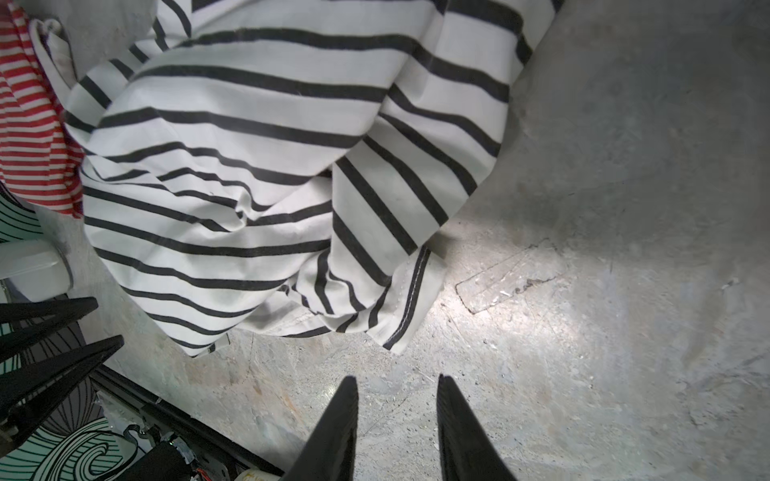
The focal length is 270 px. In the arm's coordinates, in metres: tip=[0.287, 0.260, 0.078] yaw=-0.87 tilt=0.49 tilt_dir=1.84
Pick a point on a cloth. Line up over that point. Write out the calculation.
Cloth: at (400, 333)
Spot straight below the gripper: (445, 299)
Offset right in the picture ≈ -0.020 m
Offset up in the picture ≈ -0.016 m
Picture right, in the arm's axes = (cos(yaw), sin(yaw)) = (cos(-0.87), sin(-0.87)) = (0.645, -0.764)
Picture up, in the arm's axes = (-sin(yaw), cos(yaw)) = (0.764, 0.645)
Move = offset right × picture right + offset up × picture up = -0.020 × (0.645, -0.764) + (-0.016) × (0.764, 0.645) = (-0.025, 0.005) m
New position = tip + move = (0.287, 0.260) + (-0.025, 0.005) = (0.262, 0.265) m
Length of the move = √((-0.025)² + 0.005²) = 0.025 m
Already lined up (within 0.02 m)? 0.025 ≥ 0.02, so no
